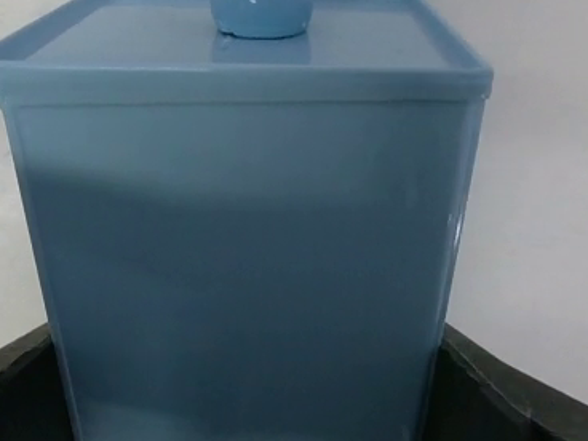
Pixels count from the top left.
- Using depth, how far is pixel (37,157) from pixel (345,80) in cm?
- 4.5 centimetres
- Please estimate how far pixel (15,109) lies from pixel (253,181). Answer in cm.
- 3.5 centimetres
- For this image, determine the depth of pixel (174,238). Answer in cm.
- 9.7 centimetres
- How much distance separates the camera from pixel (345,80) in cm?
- 8.6 centimetres
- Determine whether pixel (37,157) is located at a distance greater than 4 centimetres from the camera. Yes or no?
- yes
